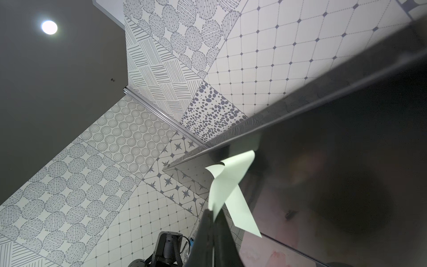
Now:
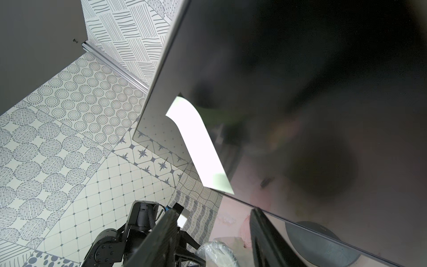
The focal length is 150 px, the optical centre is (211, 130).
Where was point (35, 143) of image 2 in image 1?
[83, 173]
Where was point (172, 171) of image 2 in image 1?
[194, 199]
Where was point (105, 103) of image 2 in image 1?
[138, 136]
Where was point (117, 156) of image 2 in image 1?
[146, 185]
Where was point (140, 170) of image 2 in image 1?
[166, 198]
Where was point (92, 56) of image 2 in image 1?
[130, 97]
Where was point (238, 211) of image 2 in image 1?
[262, 246]
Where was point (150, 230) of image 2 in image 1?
[175, 262]
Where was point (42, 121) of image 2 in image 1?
[89, 154]
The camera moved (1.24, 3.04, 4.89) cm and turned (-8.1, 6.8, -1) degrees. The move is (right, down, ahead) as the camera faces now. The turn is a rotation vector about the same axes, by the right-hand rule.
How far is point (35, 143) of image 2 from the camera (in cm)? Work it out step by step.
In image 1: (83, 173)
Lens distortion: small
With the camera's turn undone = (83, 173) rotated by (8.1, -6.8, 1) degrees = (53, 152)
Parallax in x = 53 − 35 = 18 px
Pixels from centre = 53 − 211 = -158 px
Depth = (focal length × move right − pixels from centre × move ahead) ÷ parallax = (150 × 1.24 − (-158) × 4.89) ÷ 18 = (186 − (-772.62)) ÷ 18 = 958.62 ÷ 18 = 53.3 cm
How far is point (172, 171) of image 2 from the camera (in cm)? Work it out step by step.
In image 1: (194, 199)
Lens distortion: small, but non-square pixels can throw off triangulation
Estimated depth ≈ 77.7 cm
